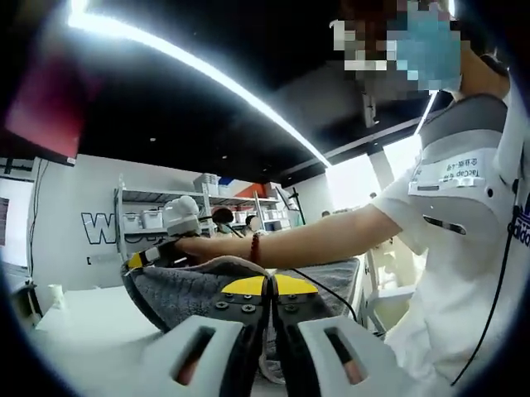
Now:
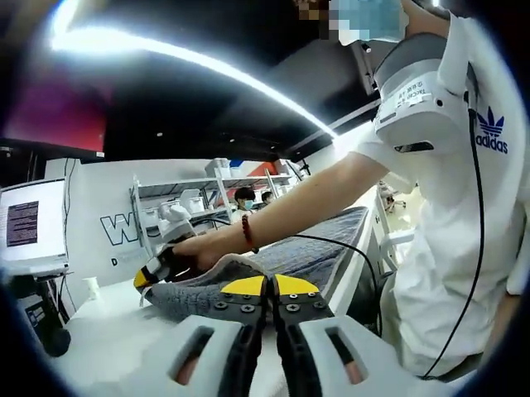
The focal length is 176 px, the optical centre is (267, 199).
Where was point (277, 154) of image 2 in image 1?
[268, 177]
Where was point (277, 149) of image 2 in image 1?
[269, 172]
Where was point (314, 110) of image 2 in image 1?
[311, 137]
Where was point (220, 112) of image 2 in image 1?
[217, 127]
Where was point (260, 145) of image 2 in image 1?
[252, 165]
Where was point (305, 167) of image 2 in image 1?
[295, 195]
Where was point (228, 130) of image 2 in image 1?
[223, 146]
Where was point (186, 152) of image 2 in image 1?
[177, 162]
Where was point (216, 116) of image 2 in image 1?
[212, 130]
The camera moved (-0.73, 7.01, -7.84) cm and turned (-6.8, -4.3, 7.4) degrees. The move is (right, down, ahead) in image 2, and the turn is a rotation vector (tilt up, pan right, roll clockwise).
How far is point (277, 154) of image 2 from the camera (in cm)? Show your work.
In image 1: (268, 177)
Lens distortion: small
Without the rotation = (268, 177) rotated by (6.8, 4.3, -7.4) degrees = (277, 155)
Shift in y = 155 - 154 = 1 px, too small to triangulate
Depth by eye ≈ 535.1 cm
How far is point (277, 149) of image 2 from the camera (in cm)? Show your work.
In image 1: (269, 172)
Lens distortion: small
Without the rotation = (269, 172) rotated by (6.8, 4.3, -7.4) degrees = (277, 149)
Shift in x = 277 - 277 = 0 px, too small to triangulate
Depth by eye ≈ 510.4 cm
